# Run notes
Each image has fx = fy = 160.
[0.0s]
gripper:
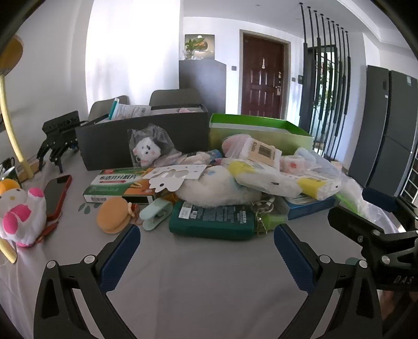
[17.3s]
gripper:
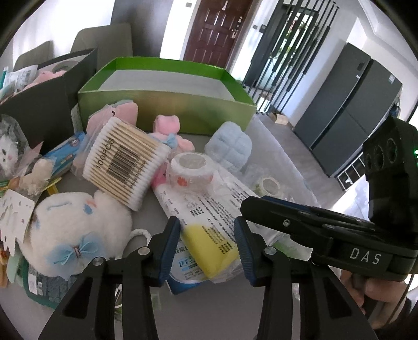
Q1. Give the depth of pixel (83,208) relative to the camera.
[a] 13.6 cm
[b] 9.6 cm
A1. [b]

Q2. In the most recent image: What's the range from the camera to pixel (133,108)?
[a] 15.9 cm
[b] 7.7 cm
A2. [a]

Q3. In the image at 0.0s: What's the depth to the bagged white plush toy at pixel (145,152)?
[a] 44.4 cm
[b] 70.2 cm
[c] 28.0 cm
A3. [c]

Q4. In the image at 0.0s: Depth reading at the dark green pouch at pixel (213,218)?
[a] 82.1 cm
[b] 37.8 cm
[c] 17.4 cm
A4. [c]

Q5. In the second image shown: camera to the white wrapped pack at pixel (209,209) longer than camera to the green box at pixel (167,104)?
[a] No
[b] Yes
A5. [a]

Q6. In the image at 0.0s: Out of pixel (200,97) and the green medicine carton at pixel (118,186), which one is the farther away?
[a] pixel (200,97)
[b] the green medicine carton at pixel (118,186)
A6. [a]

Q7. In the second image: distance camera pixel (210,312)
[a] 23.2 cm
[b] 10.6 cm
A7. [b]

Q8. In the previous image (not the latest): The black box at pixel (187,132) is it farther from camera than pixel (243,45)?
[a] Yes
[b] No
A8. [b]

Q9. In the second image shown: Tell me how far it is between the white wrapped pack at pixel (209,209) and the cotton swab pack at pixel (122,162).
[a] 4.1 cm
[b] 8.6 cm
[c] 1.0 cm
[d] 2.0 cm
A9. [b]

